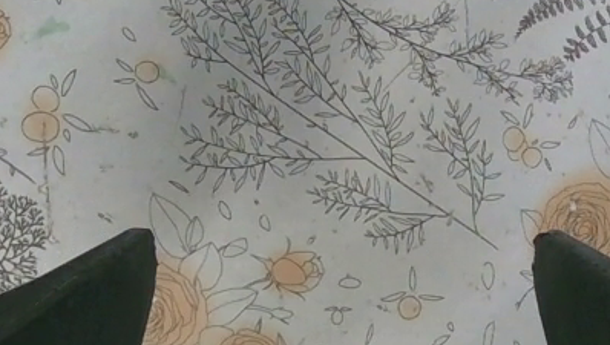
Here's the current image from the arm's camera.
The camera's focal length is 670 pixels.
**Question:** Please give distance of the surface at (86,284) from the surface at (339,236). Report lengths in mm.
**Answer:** Roughly 149 mm.

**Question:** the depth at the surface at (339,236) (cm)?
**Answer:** The camera is 25.4 cm from the surface at (339,236).

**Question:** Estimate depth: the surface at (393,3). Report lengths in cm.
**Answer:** Depth: 24.9 cm.

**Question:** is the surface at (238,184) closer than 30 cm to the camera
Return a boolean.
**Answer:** true

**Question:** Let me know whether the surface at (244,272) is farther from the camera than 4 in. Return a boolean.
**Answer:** true

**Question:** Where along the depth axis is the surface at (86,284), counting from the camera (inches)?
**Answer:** The camera is 4.5 in from the surface at (86,284).

